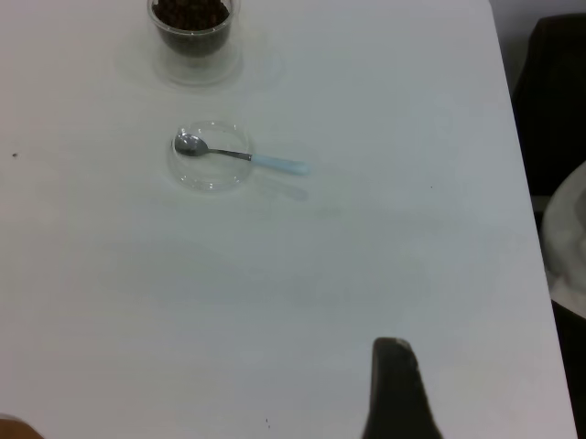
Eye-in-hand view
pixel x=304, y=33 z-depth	0.663 meters
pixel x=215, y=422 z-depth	0.436 meters
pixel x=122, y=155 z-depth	0.553 meters
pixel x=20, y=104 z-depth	0.573 meters
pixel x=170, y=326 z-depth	0.471 meters
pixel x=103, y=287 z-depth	0.483 meters
